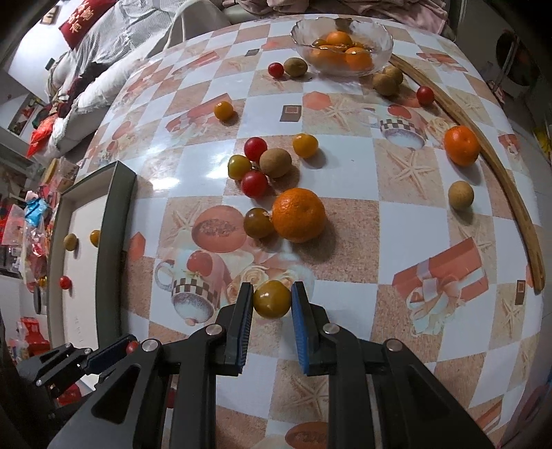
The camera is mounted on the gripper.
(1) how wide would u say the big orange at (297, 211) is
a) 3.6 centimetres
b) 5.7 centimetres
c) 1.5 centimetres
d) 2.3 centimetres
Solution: a
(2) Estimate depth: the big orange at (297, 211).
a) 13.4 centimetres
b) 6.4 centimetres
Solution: a
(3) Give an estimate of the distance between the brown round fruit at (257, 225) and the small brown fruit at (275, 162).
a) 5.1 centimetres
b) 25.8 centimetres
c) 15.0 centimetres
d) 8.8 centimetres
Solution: a
